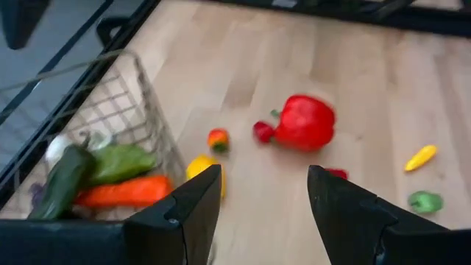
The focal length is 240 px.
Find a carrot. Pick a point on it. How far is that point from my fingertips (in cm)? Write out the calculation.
Where the fingertips would meet: pixel (259, 176), depth ≈ 11.0 cm
Carrot: pixel (140, 191), depth ≈ 28.9 cm
Ahead = object depth - fingertip depth = 28.9 - 11.0 = 17.9 cm
Right of the fingertips ≈ -12.9 cm
Down from the fingertips ≈ 5.0 cm
Total distance = √(ahead² + right² + down²) = √(17.9² + (-12.9)² + 5.0²) = 22.6 cm
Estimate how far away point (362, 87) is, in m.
0.430
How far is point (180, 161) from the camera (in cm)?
35.0
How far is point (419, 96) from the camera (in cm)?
42.0
